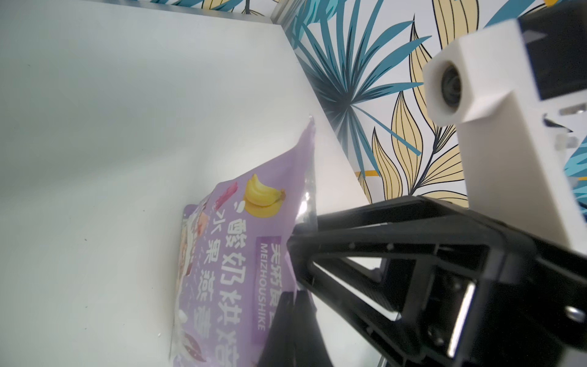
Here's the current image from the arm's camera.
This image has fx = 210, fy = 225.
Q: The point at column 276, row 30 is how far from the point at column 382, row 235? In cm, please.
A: approximately 56.1 cm
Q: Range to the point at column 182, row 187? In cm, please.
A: approximately 28.0 cm
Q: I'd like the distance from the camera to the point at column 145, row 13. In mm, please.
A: approximately 317 mm
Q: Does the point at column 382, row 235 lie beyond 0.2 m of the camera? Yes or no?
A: no
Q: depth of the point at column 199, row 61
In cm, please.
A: approximately 35.1 cm
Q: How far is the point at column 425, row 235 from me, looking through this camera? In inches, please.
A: approximately 3.2 in
